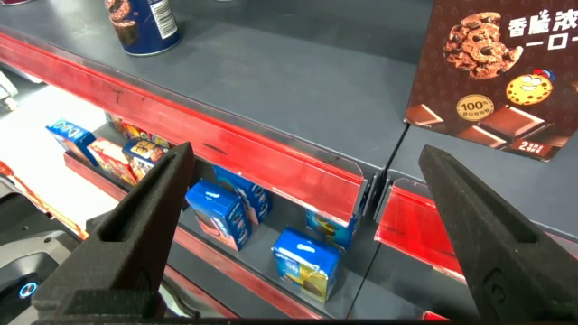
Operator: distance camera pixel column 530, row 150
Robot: 181 millimeters.
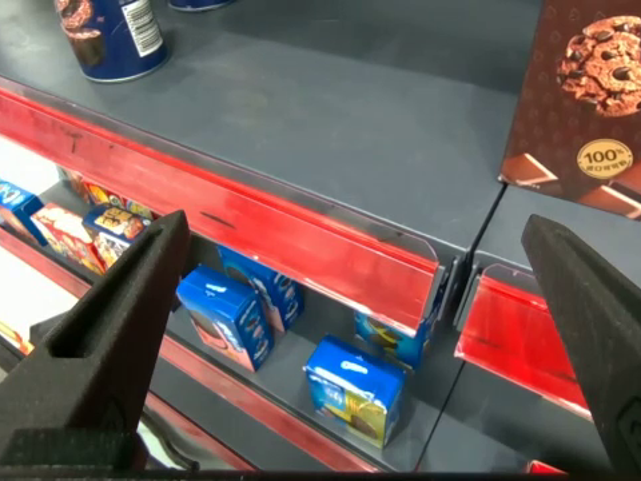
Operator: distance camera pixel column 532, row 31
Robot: 327 millimeters.
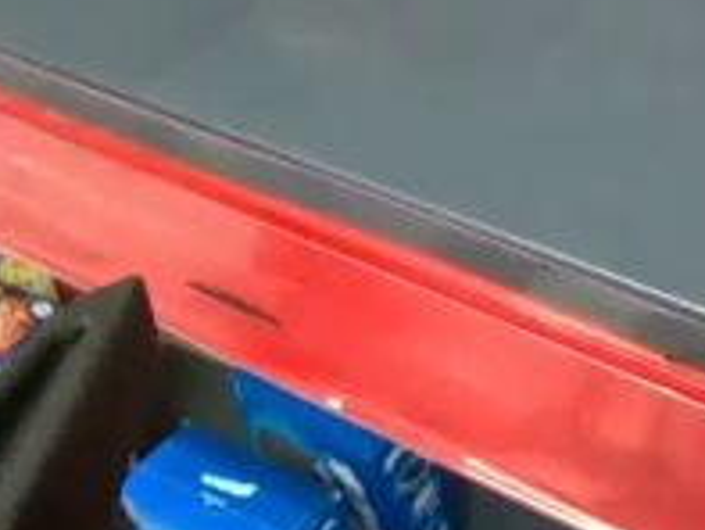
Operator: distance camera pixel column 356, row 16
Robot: 290 millimeters.
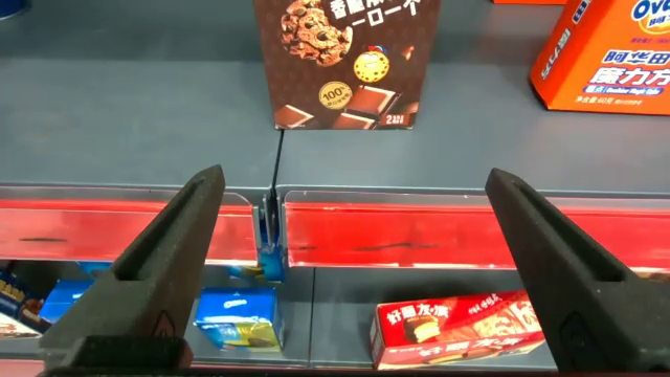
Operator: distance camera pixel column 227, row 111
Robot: 240 millimeters.
